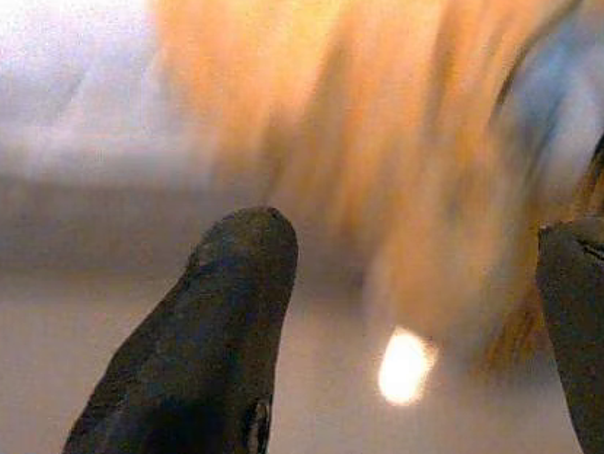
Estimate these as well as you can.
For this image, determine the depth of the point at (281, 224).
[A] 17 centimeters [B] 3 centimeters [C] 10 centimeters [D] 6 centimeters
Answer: [C] 10 centimeters
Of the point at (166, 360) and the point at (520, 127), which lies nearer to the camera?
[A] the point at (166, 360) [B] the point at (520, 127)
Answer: [A] the point at (166, 360)
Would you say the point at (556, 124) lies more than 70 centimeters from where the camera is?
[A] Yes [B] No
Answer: [B] No
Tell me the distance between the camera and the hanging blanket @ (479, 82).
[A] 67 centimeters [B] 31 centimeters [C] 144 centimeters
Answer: [B] 31 centimeters
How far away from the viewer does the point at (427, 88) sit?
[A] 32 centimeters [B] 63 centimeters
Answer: [A] 32 centimeters
